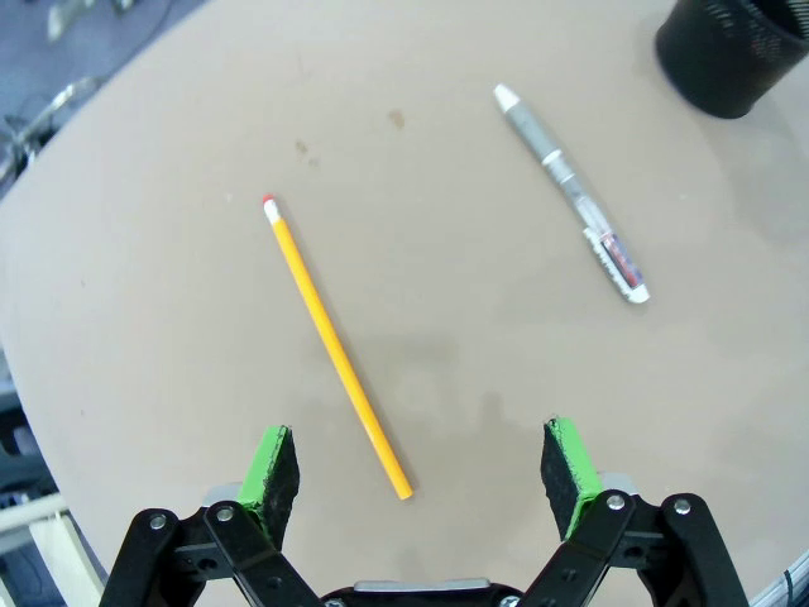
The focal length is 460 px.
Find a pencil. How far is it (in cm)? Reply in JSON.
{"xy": [334, 340], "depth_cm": 24.3}
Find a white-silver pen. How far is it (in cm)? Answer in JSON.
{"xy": [573, 192], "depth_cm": 22.8}
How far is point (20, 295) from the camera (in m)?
0.28
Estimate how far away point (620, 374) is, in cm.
22.5
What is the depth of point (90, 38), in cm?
126.8
